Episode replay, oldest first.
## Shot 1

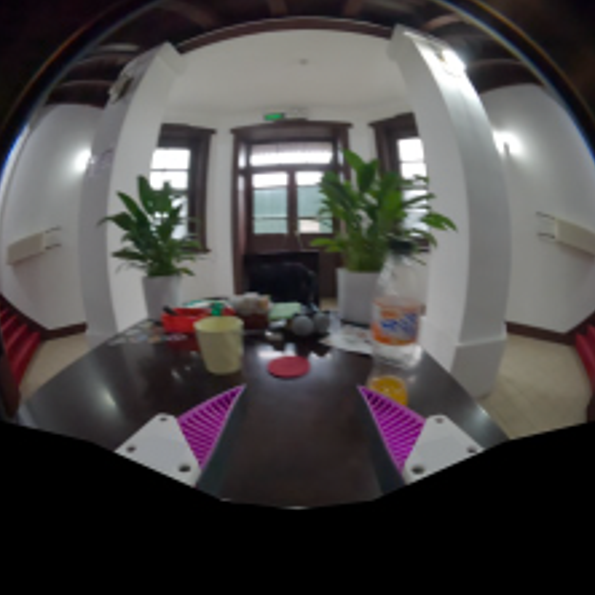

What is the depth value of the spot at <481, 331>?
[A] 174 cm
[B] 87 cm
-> [B] 87 cm
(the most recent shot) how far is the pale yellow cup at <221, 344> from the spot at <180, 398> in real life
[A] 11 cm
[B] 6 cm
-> [A] 11 cm
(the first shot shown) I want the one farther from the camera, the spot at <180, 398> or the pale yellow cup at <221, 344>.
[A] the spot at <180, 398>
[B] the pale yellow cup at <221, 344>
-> [B] the pale yellow cup at <221, 344>
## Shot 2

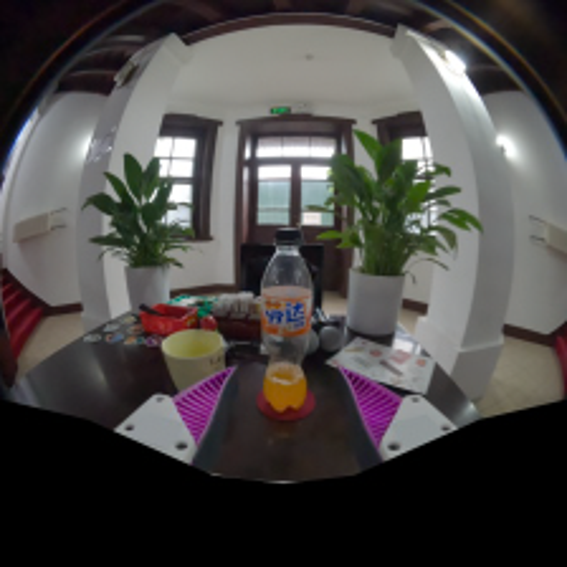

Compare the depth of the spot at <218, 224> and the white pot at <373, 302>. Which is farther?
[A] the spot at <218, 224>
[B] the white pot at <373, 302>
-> [A] the spot at <218, 224>
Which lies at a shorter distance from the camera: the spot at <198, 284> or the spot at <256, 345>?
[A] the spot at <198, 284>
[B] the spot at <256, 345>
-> [B] the spot at <256, 345>
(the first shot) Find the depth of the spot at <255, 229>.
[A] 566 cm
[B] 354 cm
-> [B] 354 cm
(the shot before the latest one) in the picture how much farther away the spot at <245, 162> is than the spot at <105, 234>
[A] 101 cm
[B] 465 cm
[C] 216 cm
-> [C] 216 cm
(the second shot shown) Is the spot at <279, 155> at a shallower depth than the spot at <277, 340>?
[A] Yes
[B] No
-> [B] No
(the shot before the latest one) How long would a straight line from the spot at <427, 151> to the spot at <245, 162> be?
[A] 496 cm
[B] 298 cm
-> [B] 298 cm
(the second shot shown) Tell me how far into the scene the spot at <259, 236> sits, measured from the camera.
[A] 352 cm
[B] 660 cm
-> [A] 352 cm
